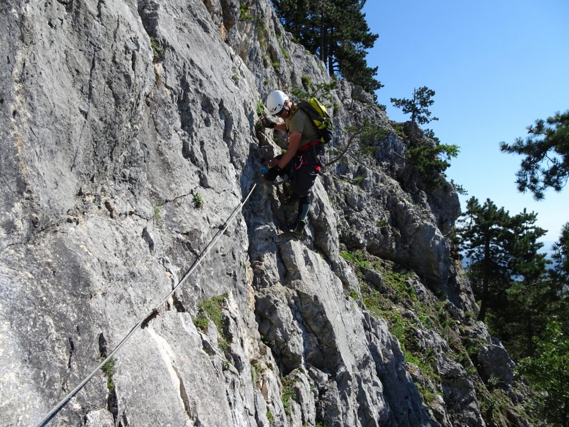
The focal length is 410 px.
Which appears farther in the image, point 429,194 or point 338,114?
point 429,194

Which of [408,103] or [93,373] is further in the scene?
[408,103]

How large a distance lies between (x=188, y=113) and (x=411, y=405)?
1019cm

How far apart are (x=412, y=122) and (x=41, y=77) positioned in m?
27.6

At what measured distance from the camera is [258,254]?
323 inches

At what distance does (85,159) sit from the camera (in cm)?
468

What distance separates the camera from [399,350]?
499 inches

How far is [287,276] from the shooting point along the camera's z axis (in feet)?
28.0

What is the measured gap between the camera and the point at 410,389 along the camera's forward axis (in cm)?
1221

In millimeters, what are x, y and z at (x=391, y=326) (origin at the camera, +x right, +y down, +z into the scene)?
(3896, 4099, 14758)

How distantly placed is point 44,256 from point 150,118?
2.99 m

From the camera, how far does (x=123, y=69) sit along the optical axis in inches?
209

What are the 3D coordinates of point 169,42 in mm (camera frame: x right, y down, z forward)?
(-1960, -2904, 6887)

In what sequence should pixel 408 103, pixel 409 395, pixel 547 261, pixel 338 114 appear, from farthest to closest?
pixel 408 103 → pixel 338 114 → pixel 547 261 → pixel 409 395

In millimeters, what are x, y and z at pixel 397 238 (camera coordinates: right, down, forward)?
(5643, 1262, 20219)

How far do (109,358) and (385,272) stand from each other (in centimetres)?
1561

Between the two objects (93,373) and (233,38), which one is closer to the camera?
(93,373)

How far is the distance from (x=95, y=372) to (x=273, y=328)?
4.30 meters

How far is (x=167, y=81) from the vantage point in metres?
6.62

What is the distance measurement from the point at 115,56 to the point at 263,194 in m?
4.27

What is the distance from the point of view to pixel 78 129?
4570mm

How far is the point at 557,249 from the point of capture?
1424cm

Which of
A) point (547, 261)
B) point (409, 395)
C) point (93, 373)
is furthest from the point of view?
point (547, 261)
